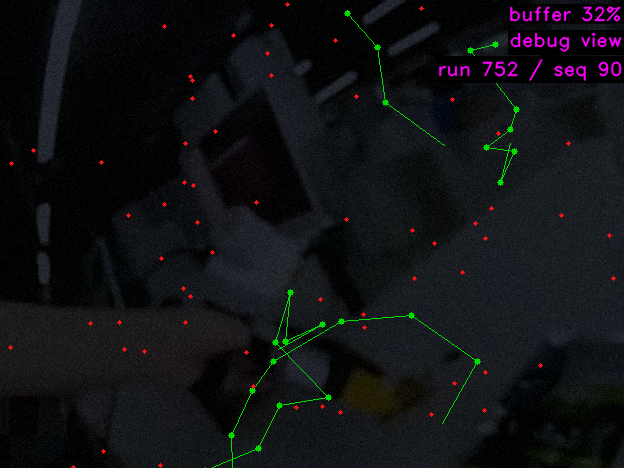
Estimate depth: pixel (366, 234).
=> around 396.0 cm
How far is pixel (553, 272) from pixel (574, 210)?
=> around 21.1 cm
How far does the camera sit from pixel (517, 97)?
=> around 281.4 cm
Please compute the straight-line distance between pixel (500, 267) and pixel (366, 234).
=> around 337.1 cm
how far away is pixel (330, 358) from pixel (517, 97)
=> around 284.1 cm
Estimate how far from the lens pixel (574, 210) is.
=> around 65.9 cm
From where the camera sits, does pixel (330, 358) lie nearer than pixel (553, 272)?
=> yes
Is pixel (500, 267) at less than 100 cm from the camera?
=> yes
